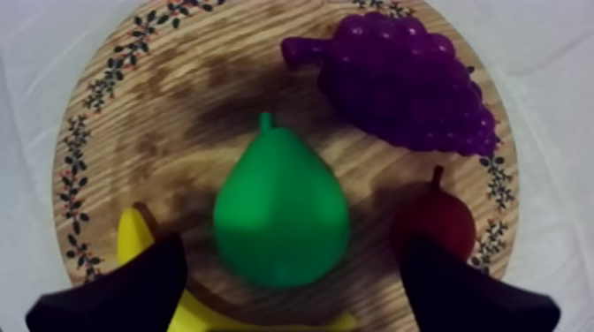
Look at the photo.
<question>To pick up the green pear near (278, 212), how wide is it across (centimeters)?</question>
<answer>About 6.3 centimeters across.</answer>
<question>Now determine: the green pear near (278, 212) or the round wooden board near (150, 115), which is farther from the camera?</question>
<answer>Looks like the round wooden board.</answer>
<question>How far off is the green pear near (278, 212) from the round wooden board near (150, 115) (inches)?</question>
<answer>About 4.2 inches.</answer>
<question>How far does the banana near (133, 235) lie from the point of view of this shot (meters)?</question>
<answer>Roughly 0.168 meters from the viewpoint.</answer>
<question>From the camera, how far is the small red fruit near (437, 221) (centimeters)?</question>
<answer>I'd say 15.8 centimeters.</answer>
